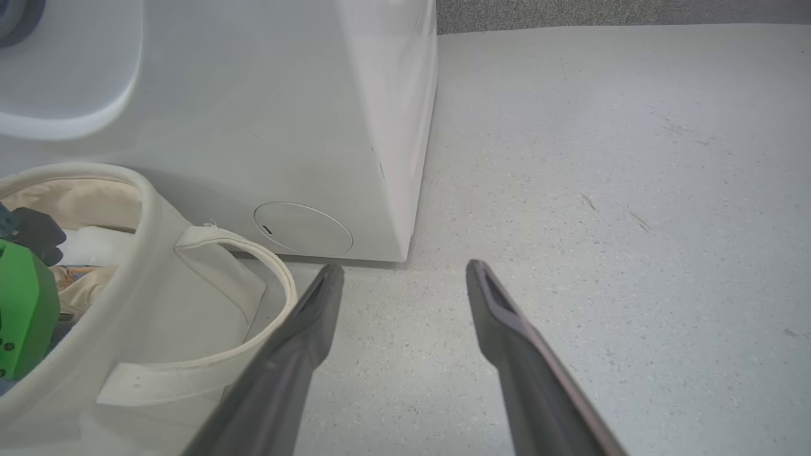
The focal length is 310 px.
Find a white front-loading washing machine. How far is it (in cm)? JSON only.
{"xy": [285, 114], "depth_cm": 21.1}
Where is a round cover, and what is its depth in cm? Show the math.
Pixel: (303, 229)
Edge pixels: (254, 211), (351, 248)
Size in pixels = √((351 − 254)² + (248 − 211)²) = 104 px
Actual size ≈ 10.9 cm
Distance from the camera = focal length × actual size / size in pixels = 310 × 10.9 / 104 = 32.5 cm
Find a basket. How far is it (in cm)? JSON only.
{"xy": [149, 209], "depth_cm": 22.6}
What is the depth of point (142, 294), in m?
0.20
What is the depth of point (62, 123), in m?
0.27
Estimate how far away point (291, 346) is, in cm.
7.1
